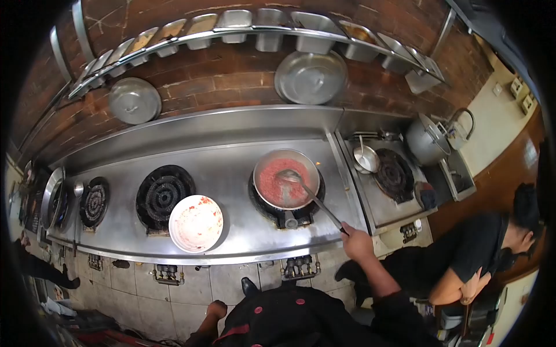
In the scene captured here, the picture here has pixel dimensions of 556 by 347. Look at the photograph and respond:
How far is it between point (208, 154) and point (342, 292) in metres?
1.404

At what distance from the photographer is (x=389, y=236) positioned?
1.364m

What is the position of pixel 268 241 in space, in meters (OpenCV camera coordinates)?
(-0.039, 0.232, 0.675)

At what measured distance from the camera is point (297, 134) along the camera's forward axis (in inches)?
37.22

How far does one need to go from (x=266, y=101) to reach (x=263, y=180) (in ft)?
1.227

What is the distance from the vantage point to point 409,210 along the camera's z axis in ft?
2.535

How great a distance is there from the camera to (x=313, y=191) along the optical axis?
73.7 centimetres

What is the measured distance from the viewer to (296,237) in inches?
26.96

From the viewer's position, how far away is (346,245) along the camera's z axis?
45.1 centimetres

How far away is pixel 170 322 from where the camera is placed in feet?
3.210

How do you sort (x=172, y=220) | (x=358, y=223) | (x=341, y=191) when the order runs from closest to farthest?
(x=172, y=220) < (x=358, y=223) < (x=341, y=191)

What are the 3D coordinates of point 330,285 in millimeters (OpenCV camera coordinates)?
(428, 840, 1240)

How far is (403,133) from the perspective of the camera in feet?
3.301

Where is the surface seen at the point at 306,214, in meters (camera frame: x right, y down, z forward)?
(0.114, 0.133, 0.725)

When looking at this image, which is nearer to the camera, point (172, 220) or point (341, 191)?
point (172, 220)

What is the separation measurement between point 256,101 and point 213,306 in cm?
90.1

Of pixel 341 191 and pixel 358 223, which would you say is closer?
pixel 358 223

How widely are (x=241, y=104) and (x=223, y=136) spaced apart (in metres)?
0.182

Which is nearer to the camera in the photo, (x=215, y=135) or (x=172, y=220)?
(x=172, y=220)

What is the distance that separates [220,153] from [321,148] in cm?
51.4

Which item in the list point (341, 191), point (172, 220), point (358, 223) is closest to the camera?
point (172, 220)

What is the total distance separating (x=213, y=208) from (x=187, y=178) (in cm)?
22.4

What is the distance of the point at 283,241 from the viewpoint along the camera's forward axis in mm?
675
